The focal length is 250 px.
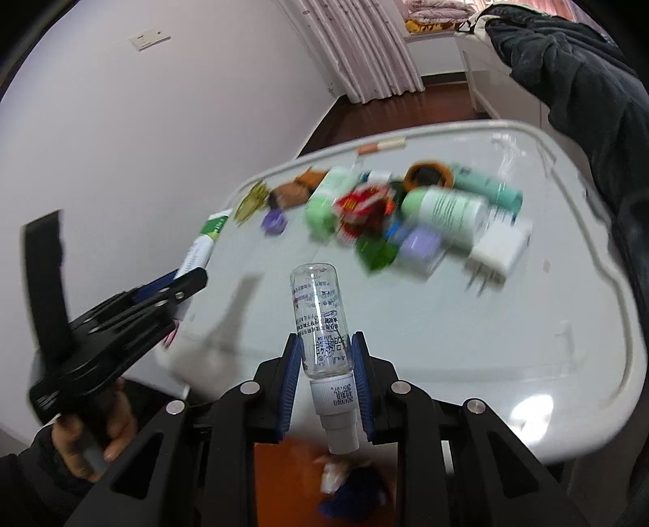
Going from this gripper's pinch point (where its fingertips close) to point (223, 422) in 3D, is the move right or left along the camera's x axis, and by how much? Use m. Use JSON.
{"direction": "left", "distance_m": 0.031}

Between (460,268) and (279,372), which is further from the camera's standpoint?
(460,268)

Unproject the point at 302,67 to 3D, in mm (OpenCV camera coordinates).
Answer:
(-160, -1400, 1184)

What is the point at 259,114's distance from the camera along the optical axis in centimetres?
91.4

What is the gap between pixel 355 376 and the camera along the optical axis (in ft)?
0.342

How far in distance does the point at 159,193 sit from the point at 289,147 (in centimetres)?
73.6

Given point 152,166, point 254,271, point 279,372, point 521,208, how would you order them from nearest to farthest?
point 279,372
point 521,208
point 254,271
point 152,166

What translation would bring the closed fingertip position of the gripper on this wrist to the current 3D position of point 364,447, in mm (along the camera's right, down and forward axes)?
(27, 90, 28)

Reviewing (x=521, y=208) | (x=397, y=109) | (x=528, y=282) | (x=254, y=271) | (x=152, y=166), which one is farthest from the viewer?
(x=397, y=109)

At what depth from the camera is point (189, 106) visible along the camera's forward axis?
0.609 m

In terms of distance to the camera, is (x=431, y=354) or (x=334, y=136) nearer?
(x=431, y=354)

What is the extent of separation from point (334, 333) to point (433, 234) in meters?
0.138

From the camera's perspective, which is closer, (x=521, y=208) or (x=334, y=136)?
(x=521, y=208)

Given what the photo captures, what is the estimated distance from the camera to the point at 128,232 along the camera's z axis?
0.503 m

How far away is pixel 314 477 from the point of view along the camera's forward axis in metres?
0.378

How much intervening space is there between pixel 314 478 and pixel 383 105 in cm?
199.1

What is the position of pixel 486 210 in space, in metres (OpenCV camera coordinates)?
(0.144, -0.064, 0.186)

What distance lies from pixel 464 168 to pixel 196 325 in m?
0.412

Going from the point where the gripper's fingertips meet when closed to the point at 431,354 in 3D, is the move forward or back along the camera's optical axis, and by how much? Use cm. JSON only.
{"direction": "forward", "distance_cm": 4.6}

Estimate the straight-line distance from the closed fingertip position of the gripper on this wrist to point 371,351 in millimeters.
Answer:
81

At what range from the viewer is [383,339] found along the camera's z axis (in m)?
0.200

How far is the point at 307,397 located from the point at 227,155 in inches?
35.28

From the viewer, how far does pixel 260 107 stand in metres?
0.910

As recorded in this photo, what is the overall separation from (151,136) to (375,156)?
2.200 feet

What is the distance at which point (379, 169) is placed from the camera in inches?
13.12

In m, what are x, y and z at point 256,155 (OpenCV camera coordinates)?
(-0.297, -0.529, 0.924)

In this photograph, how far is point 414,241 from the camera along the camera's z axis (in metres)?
0.211
